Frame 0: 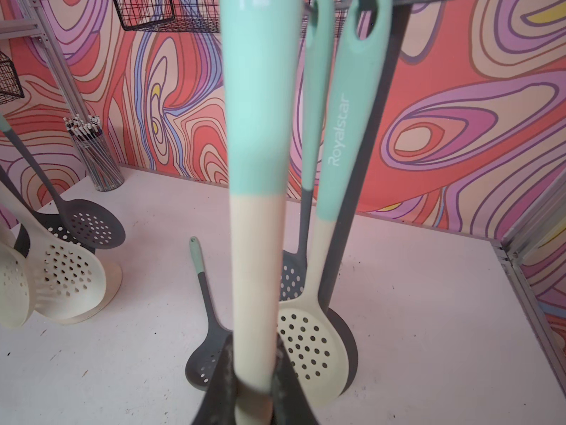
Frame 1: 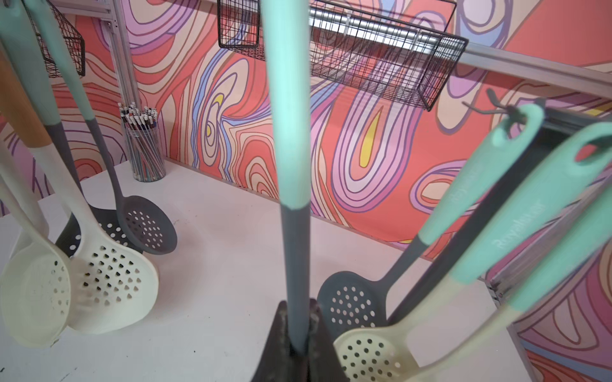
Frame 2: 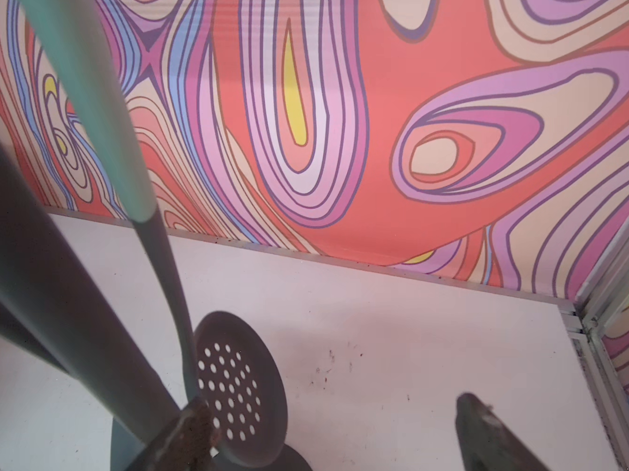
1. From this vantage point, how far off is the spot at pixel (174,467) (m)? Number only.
0.075
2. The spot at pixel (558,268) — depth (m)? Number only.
0.456
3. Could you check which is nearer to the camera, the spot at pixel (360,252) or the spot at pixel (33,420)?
spot at pixel (33,420)
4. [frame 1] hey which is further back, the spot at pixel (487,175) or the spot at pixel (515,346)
spot at pixel (515,346)
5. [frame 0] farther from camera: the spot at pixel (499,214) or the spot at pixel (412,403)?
spot at pixel (499,214)
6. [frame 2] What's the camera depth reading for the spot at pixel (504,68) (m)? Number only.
0.347
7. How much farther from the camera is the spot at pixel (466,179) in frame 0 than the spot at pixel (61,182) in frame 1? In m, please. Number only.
0.343
